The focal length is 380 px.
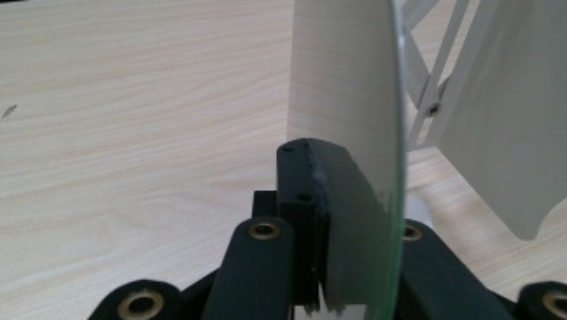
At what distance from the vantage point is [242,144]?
10.53 inches

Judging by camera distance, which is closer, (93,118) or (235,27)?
(93,118)

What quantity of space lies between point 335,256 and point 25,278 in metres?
0.182

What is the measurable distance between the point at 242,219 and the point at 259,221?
14.4 centimetres

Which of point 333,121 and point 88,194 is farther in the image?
point 88,194

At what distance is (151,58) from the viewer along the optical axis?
344 millimetres

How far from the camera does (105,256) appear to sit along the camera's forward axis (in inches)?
7.90

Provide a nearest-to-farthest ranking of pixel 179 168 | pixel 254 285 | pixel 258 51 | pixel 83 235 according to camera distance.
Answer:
pixel 254 285 → pixel 83 235 → pixel 179 168 → pixel 258 51

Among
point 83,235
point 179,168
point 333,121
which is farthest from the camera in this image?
point 179,168

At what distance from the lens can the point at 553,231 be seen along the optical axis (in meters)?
0.225

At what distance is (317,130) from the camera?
9.8cm

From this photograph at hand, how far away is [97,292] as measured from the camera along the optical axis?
0.611 feet

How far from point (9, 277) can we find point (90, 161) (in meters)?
0.083

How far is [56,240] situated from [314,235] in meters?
0.179

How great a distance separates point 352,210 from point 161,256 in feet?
0.522

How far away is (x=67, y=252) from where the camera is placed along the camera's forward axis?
201 millimetres

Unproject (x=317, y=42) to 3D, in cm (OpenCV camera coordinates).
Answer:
(0.9, -2.9, 9.5)

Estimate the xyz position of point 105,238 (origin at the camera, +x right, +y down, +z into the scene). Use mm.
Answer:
(-98, 43, 208)

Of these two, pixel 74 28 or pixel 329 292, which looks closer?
pixel 329 292

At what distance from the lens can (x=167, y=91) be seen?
0.307 meters

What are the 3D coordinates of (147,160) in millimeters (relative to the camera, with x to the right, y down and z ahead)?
(-90, 0, 252)

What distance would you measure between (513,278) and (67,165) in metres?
0.273

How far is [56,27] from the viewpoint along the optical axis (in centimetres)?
38.0
